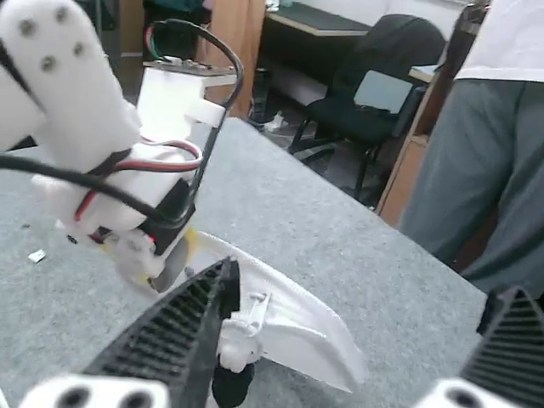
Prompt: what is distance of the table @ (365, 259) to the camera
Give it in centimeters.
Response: 47.3 cm from the camera.

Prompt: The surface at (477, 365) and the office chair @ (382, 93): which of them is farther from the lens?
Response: The office chair @ (382, 93) is further.

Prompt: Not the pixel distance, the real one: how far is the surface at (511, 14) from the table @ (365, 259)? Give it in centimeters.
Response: About 42.9 cm, straight-line.

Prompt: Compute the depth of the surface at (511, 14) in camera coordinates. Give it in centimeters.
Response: The depth is 56.3 cm.

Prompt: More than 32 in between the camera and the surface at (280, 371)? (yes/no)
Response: No

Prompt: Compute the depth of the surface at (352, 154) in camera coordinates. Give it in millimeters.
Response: 2032 mm, roughly.

